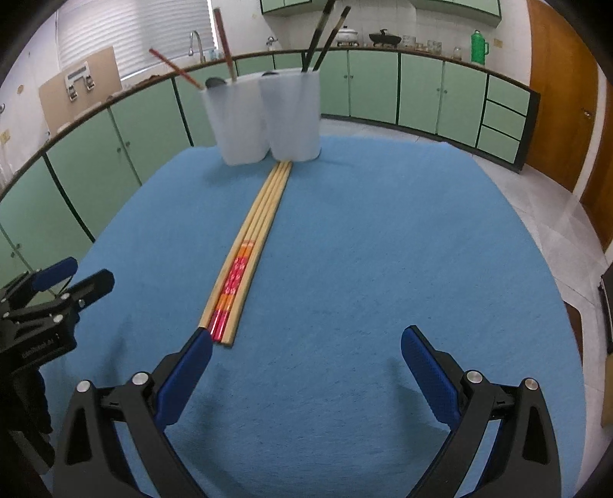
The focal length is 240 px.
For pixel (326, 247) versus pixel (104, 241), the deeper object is pixel (104, 241).
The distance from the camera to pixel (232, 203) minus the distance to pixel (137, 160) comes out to -78.3 cm.
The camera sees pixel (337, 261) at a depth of 17.5 cm.
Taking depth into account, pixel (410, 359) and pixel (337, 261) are 9.4 cm apart.
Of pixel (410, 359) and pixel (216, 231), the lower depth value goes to pixel (410, 359).
